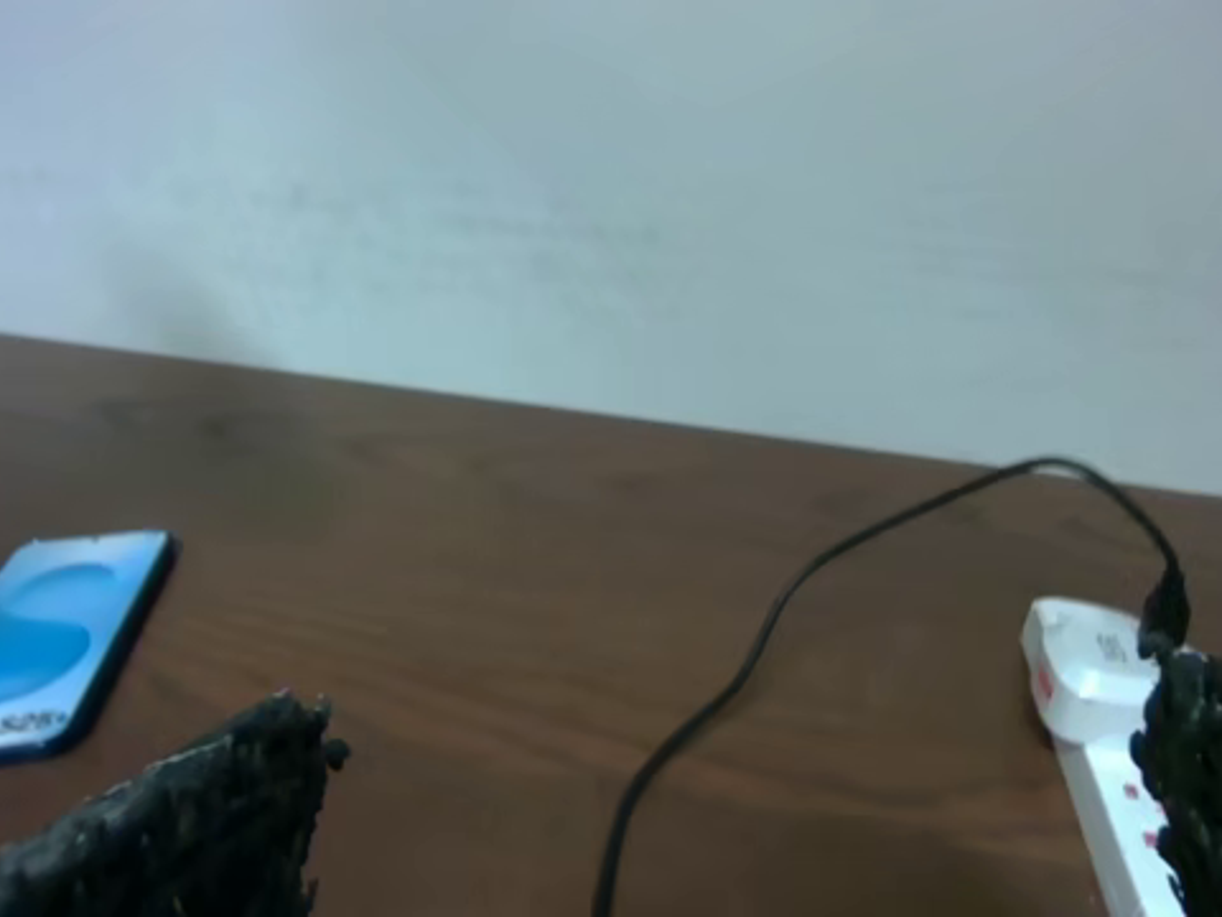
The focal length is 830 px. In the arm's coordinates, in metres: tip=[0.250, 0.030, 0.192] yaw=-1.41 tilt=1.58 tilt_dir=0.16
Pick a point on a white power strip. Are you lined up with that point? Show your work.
White power strip: pixel (1095, 678)
Where the gripper would land if it went straight down: below the picture
Offset right in the picture ≈ 0.165 m
Offset up in the picture ≈ 0.191 m
Picture right, in the arm's axes = (cos(yaw), sin(yaw)) = (cos(-1.41), sin(-1.41)) = (0.160, -0.987)
Picture up, in the arm's axes = (-sin(yaw), cos(yaw)) = (0.987, 0.160)
Move = offset right * picture right + offset up * picture up = 0.165 * (0.160, -0.987) + 0.191 * (0.987, 0.160) = (0.215, -0.132) m
New position = tip + move = (0.250, 0.030) + (0.215, -0.132) = (0.465, -0.102) m
Distance to move = sqrt(0.215^2 + (-0.132)^2) = 0.252 m
Lined up (within 0.02 m)? 0.252 >= 0.02, so no
